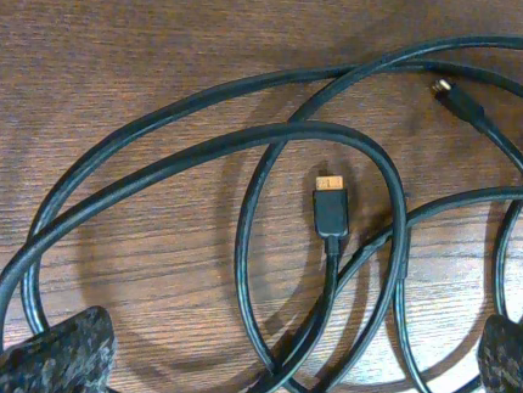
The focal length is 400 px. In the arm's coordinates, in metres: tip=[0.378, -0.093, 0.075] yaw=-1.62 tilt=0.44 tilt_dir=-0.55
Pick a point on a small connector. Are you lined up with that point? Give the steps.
Small connector: pixel (330, 196)
Where the gripper would land: (260, 254)
Error right in the image ≈ 0.030 m
Error up in the image ≈ 0.026 m
Image right, in the arm's axes = (cos(yaw), sin(yaw)) = (cos(-1.62), sin(-1.62)) = (-0.049, -0.999)
Image up, in the arm's axes = (-sin(yaw), cos(yaw)) = (0.999, -0.049)
Move = error right × image right + error up × image up = 0.030 × (-0.049, -0.999) + 0.026 × (0.999, -0.049) = (0.025, -0.031) m
Goal = tip + move = (0.378, -0.093) + (0.025, -0.031) = (0.403, -0.124) m
Distance to move = √(0.025² + (-0.031)²) = 0.040 m
Lined up (within 0.02 m)? 0.040 ≥ 0.02, so no
